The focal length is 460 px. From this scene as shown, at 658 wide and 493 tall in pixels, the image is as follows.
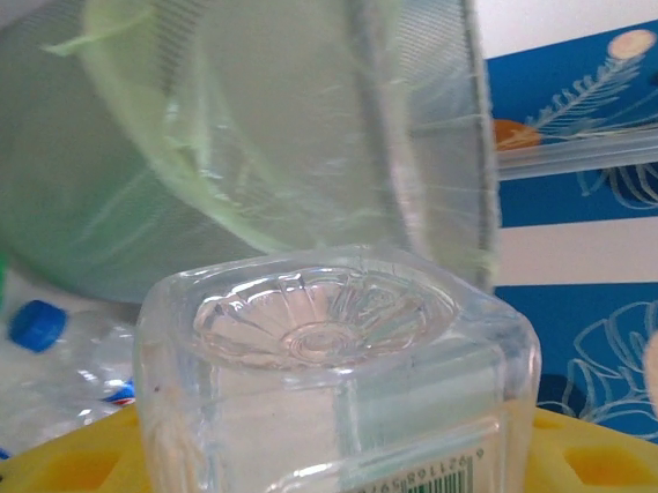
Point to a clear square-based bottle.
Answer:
[335,349]

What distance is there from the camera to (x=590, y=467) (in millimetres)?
69

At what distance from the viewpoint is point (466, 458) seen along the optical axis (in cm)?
6.1

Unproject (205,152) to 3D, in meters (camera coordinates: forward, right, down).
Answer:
(0.160, -0.043, -0.033)

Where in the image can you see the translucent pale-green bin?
(209, 131)

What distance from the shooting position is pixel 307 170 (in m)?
0.142

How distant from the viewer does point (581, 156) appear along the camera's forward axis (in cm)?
79.6

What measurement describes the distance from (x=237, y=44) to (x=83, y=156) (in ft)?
0.406

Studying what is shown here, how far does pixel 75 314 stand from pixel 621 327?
2.474 feet

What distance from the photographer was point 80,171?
221mm

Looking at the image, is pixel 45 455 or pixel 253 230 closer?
pixel 45 455

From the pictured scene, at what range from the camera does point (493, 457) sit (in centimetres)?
6.3

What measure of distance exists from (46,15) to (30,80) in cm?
3.5

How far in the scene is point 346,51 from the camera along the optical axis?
122 millimetres

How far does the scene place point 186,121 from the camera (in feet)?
0.513

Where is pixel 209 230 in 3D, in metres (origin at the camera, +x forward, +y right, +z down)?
(0.198, -0.052, -0.007)

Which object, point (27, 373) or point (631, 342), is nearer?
point (27, 373)

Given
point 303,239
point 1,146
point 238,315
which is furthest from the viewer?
point 1,146

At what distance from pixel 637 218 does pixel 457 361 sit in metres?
0.847
